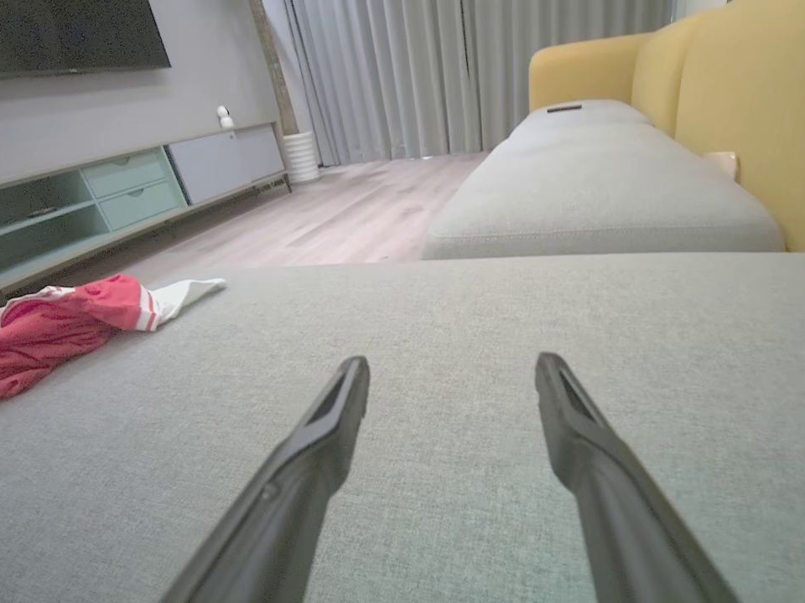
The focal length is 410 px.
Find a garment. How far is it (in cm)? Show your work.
Position in the image: (19, 339)
Edges: (39, 292), (68, 359)
Size in the image = √((68 − 39)² + (359 − 292)²) = 73 px
Physical size ≈ 6.4 cm
Depth = focal length × physical size ÷ size in the image = 410 × 6.4 ÷ 73 = 35.9 cm
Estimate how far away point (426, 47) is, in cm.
333.1
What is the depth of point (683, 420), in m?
0.211
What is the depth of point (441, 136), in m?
3.679
